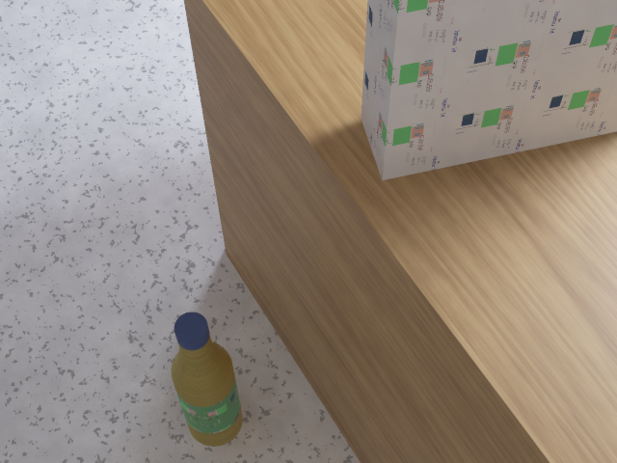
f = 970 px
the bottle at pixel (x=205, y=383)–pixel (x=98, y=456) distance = 8.0 inches.
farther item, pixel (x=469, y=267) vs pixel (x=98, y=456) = Pixel (x=98, y=456).
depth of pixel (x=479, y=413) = 24.7 inches.
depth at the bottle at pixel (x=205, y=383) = 35.8 inches.
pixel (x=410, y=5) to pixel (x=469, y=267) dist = 7.3 inches.
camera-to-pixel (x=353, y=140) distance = 26.8 inches.
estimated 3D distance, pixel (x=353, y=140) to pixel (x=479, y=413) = 8.1 inches.
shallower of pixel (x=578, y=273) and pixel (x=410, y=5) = Pixel (x=410, y=5).
